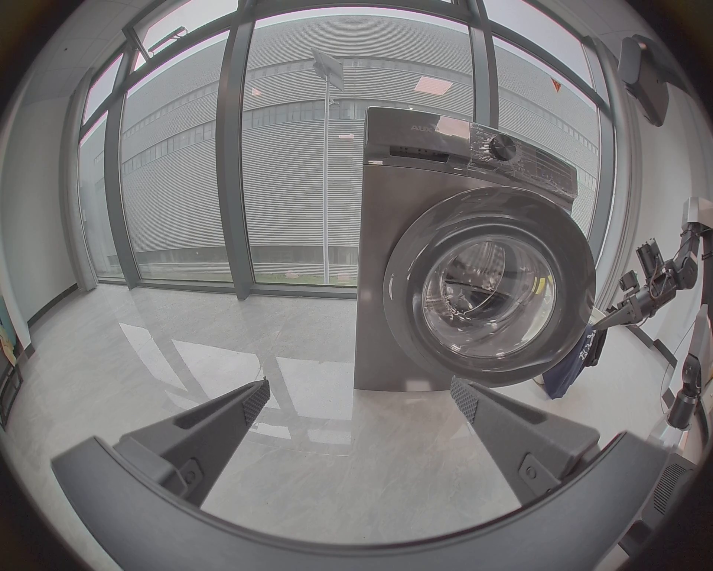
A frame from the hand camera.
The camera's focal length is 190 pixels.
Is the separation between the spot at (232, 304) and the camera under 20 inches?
no
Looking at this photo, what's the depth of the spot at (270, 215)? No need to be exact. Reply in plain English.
The estimated depth of the spot at (270, 215) from the camera is 44 inches.
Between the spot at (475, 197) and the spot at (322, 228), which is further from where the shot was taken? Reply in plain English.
In terms of distance to the camera, between the spot at (322, 228) and the spot at (475, 197) the larger belongs to the spot at (322, 228).
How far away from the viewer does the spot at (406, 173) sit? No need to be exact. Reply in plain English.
The distance between the lens and the spot at (406, 173) is 14 inches.
